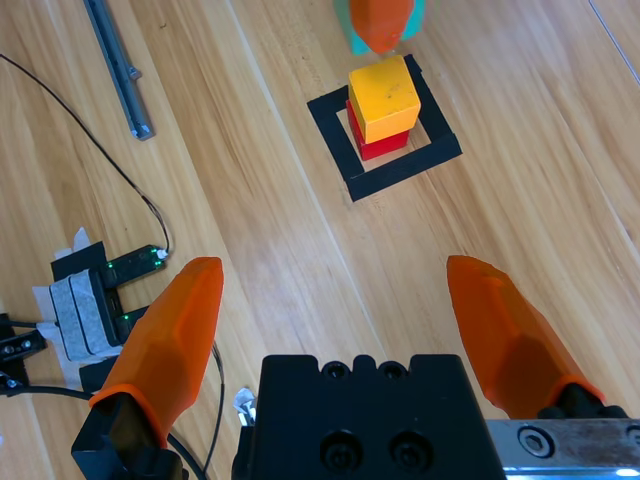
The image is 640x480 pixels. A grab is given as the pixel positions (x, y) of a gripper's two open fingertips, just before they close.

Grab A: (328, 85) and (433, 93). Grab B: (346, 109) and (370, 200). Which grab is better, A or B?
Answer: A

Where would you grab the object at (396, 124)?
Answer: [[343, 122], [421, 95]]

